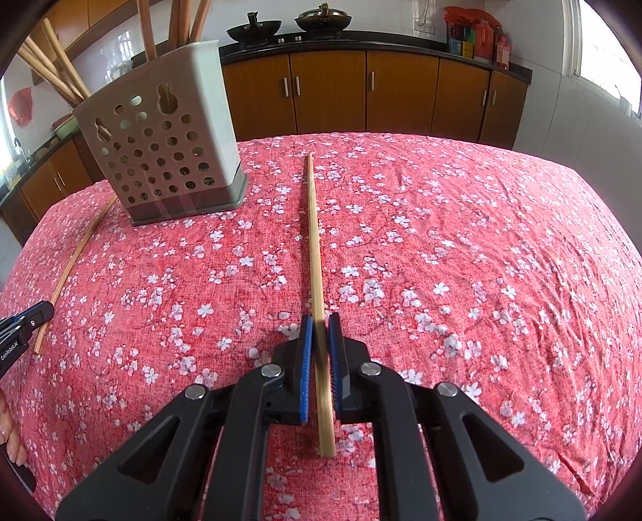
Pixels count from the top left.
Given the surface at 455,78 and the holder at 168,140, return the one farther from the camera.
The surface at 455,78 is further away.
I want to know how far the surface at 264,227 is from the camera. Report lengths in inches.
Its depth is about 7 inches.
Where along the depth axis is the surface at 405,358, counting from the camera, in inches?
Approximately 4 inches.
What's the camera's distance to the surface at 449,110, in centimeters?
That's 110 centimeters.
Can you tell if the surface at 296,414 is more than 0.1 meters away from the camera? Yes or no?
no
